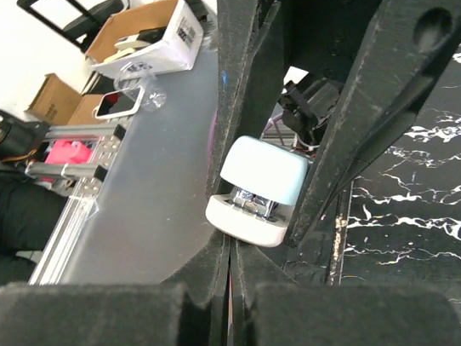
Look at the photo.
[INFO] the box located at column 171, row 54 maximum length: 0.298 meters.
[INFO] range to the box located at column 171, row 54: 0.744 meters.
